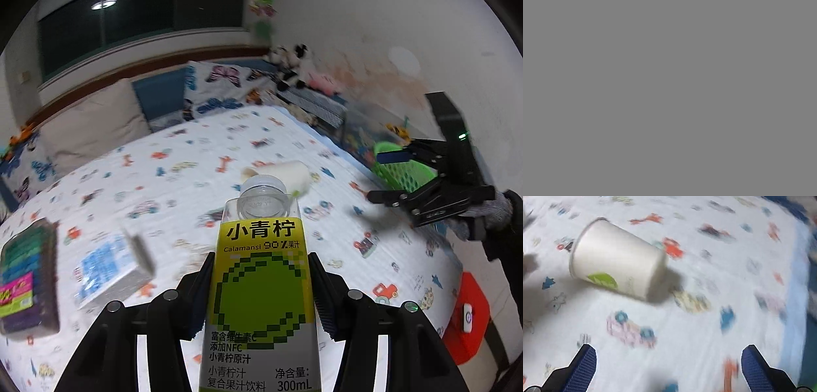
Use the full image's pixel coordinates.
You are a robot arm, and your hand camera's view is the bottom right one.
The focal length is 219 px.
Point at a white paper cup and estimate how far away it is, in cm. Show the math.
Position in the image: (615, 261)
Edge pixels: (603, 286), (632, 234)
Span in pixels = sqrt((632 - 603)**2 + (286 - 234)**2) = 60 px
Physical span ~ 5.8 cm
Distance = focal length * physical span / span in pixels = 219 * 5.8 / 60 = 21.2 cm
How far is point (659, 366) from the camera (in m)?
0.19
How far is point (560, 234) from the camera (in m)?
0.29
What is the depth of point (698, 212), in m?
0.36
